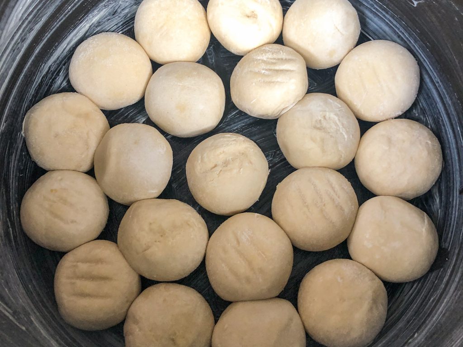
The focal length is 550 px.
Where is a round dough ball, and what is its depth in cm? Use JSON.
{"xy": [248, 258], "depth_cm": 35.0}
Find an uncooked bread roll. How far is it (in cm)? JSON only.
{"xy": [399, 159], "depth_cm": 36.1}
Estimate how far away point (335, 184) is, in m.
0.363
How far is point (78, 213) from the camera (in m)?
0.361
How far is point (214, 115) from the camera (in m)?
0.380
